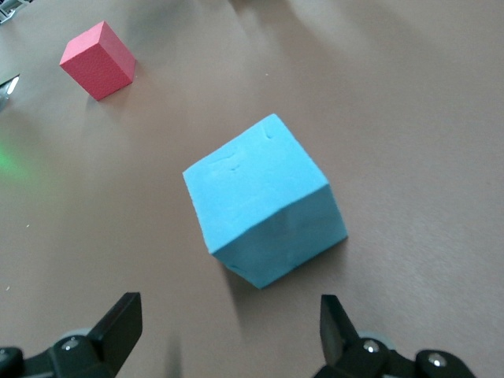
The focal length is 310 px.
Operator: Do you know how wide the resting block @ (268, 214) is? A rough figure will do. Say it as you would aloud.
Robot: sixty-two millimetres
